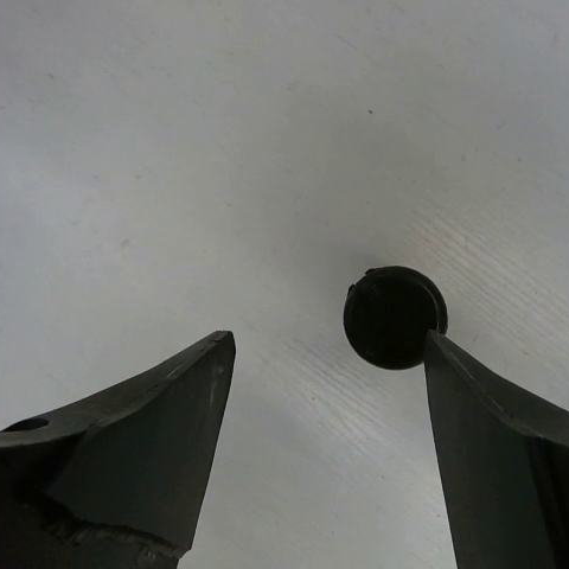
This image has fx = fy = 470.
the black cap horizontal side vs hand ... right
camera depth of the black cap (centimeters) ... 18
